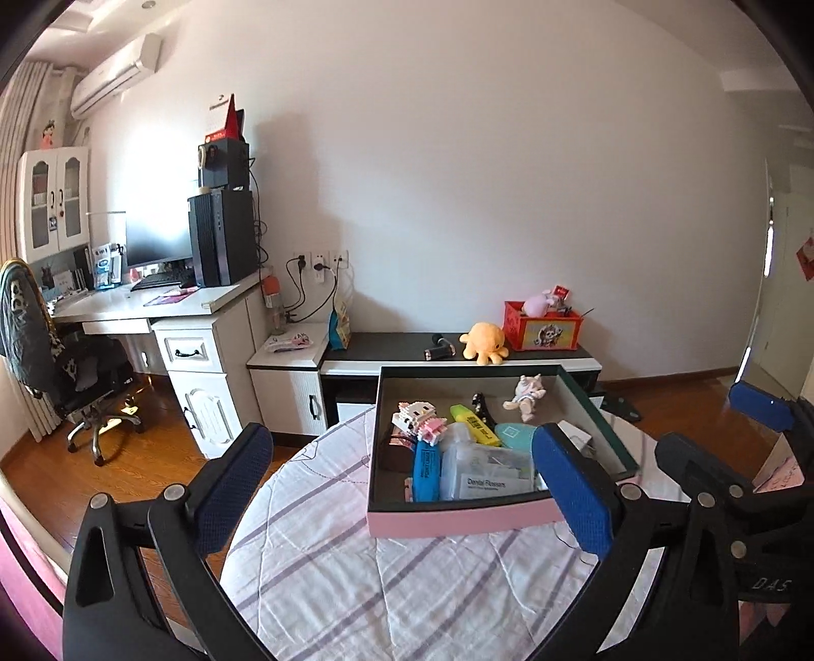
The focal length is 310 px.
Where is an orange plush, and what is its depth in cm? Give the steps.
Position in the image: (484, 340)
Edge pixels: (464, 348), (504, 340)
Size in pixels = sqrt((504 - 464)^2 + (348 - 340)^2) = 41 px
Actual size ≈ 16.3 cm
Distance = focal length * actual size / size in pixels = 310 * 16.3 / 41 = 123.2 cm
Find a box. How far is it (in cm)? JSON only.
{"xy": [442, 386], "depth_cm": 45.1}
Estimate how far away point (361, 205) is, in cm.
126.7
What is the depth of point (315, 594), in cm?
18.7
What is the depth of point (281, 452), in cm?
125.2
